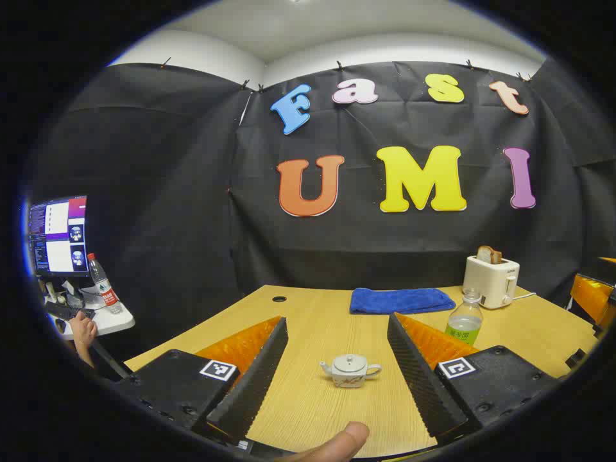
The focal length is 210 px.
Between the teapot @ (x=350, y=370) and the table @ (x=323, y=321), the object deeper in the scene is the table.
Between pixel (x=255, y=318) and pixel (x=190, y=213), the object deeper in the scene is pixel (x=190, y=213).
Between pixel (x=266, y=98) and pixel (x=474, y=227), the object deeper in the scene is pixel (x=266, y=98).
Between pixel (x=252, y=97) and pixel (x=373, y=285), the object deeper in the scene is pixel (x=252, y=97).
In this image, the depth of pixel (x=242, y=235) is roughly 91.3 centimeters.
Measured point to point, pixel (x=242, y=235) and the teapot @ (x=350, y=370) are 80.2 centimeters apart.
